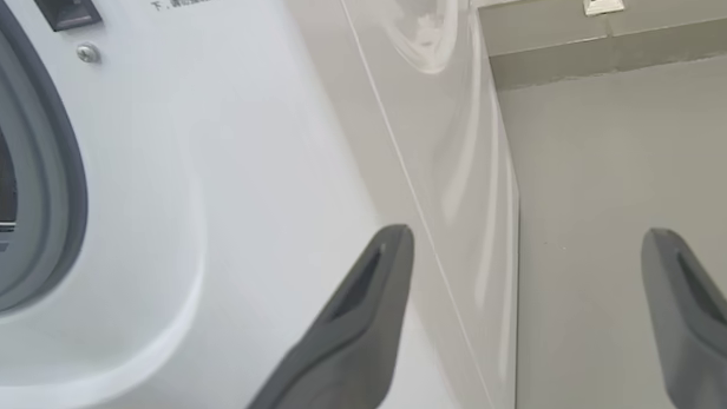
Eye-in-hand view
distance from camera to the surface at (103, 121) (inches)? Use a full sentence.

The picture puts the surface at (103, 121) at a depth of 11.6in.

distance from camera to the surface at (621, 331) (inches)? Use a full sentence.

The picture puts the surface at (621, 331) at a depth of 22.2in.

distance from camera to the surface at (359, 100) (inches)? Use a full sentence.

The picture puts the surface at (359, 100) at a depth of 10.7in.

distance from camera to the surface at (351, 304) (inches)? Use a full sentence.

The picture puts the surface at (351, 304) at a depth of 3.6in.

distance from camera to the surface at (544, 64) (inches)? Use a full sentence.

The picture puts the surface at (544, 64) at a depth of 37.5in.

